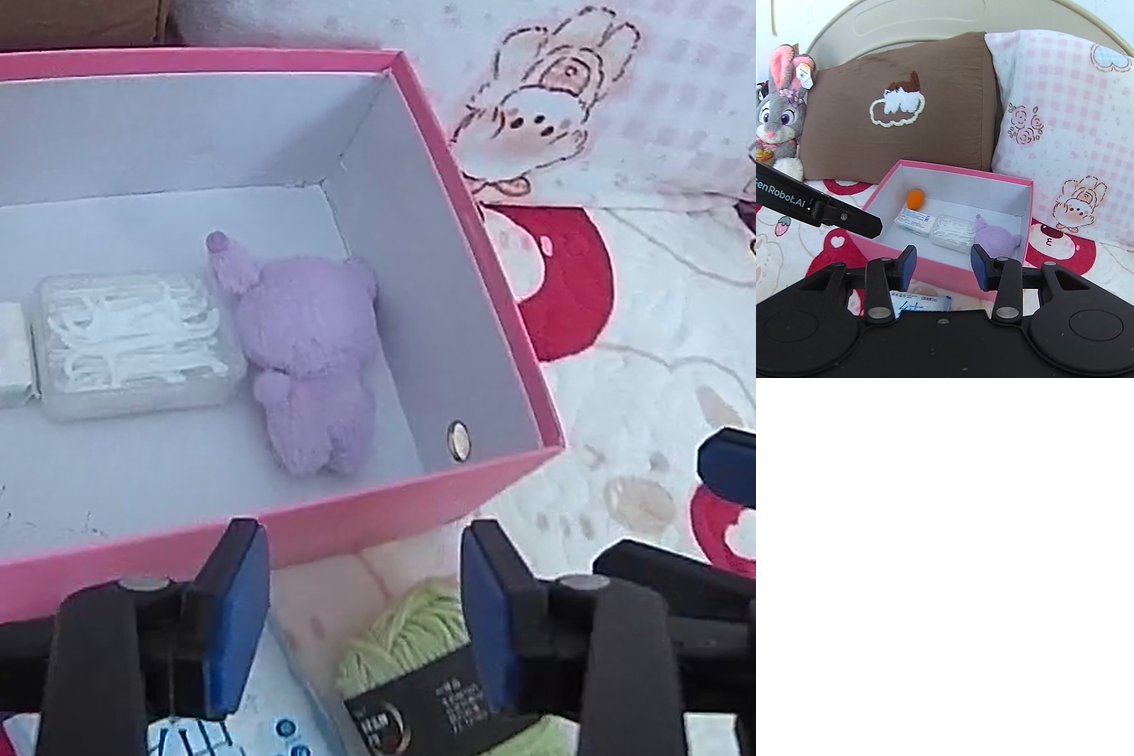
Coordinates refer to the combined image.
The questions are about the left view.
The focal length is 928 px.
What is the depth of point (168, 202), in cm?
47.1
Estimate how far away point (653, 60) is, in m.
0.502
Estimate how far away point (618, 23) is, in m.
0.473
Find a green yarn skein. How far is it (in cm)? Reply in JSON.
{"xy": [453, 709], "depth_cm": 33.2}
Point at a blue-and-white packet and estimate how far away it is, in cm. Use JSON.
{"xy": [244, 747], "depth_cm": 34.2}
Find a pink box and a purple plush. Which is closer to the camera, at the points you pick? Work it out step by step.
Pink box: pixel (150, 542), depth ≈ 28.1 cm
Purple plush: pixel (311, 362), depth ≈ 41.3 cm
Compare the depths: 28.1 < 41.3
Closer: pink box
